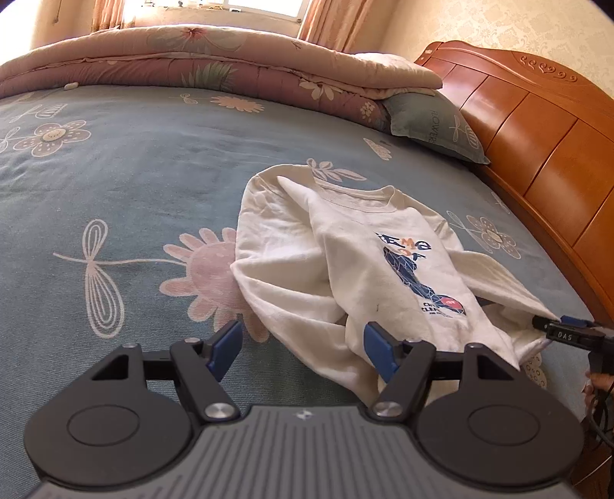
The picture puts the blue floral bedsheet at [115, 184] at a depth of 29.2 centimetres.
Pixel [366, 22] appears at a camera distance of 175.7 centimetres.
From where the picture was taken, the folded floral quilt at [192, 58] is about 66.9 centimetres away.
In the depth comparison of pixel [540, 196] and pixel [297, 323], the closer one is pixel [297, 323].
